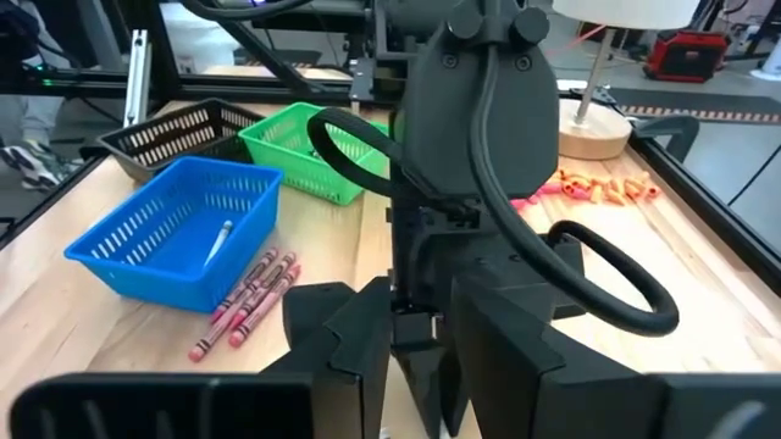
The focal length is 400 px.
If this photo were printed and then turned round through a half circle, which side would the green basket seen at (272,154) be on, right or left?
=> right
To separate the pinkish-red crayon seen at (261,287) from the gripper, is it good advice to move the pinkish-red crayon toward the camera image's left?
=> yes
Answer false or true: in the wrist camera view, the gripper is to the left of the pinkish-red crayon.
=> false
